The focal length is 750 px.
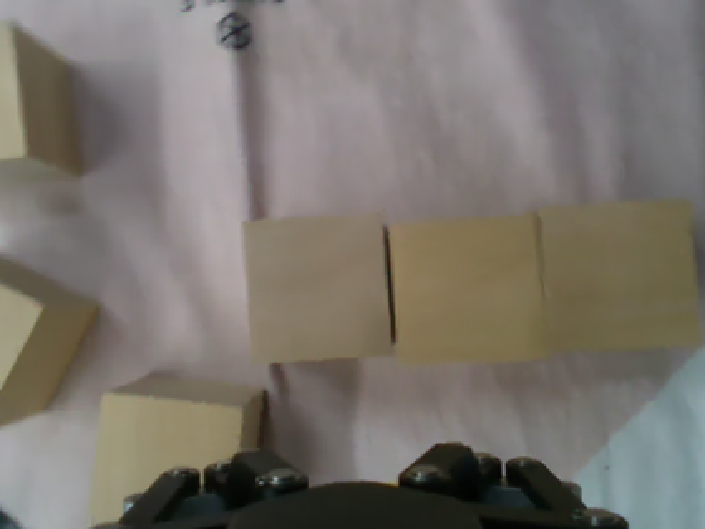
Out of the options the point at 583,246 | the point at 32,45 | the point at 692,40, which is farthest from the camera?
the point at 692,40

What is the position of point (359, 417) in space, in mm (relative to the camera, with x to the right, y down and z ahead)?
(3, 73, 360)

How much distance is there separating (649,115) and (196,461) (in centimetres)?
26.2

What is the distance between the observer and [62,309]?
1.082ft

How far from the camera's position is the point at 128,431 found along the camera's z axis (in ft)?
1.013

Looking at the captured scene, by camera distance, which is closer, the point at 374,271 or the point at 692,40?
the point at 374,271

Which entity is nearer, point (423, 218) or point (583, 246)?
point (583, 246)

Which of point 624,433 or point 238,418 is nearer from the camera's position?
point 238,418

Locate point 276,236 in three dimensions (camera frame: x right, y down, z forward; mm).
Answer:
(-32, -12, 310)

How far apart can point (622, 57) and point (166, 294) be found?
0.251 m

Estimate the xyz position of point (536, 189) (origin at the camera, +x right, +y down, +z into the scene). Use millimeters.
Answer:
(89, -36, 361)

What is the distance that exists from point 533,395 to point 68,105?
0.265 m

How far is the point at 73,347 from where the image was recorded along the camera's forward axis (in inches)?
14.24

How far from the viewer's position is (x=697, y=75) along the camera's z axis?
0.361 m

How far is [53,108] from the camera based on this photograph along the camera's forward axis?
1.150 ft

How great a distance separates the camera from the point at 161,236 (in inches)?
14.52

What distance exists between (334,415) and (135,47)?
20.6 centimetres

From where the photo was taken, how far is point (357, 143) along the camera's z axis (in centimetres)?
36.7

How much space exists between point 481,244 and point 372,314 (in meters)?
0.053

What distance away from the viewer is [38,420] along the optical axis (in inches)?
14.48

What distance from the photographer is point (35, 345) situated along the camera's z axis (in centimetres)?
32.2

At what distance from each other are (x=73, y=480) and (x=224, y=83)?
0.205m

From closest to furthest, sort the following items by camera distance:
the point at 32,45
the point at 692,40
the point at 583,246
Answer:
the point at 583,246 < the point at 32,45 < the point at 692,40
